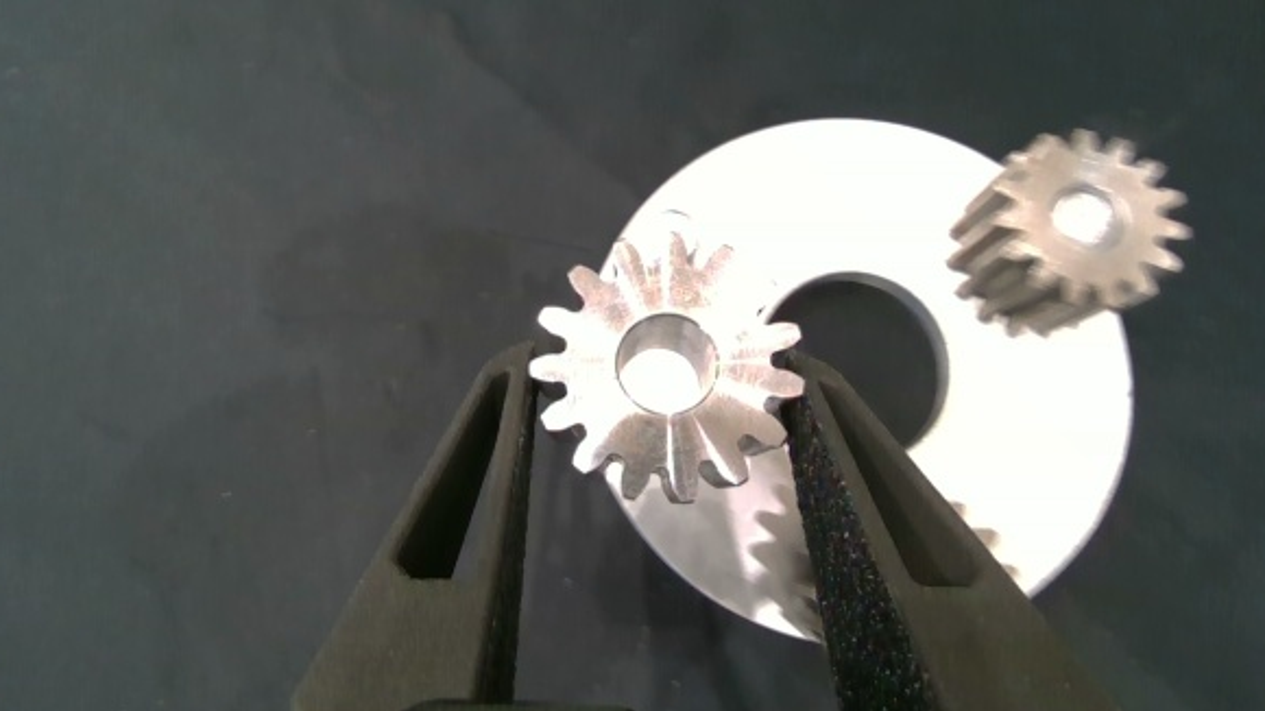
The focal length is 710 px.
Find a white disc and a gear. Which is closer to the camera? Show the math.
White disc: pixel (834, 197), depth: about 18.9 cm
Gear: pixel (1063, 230), depth: about 15.8 cm
Comparison: 15.8 < 18.9
Closer to the camera: gear
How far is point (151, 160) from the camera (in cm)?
20.8
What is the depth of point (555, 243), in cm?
19.8
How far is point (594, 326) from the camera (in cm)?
10.9
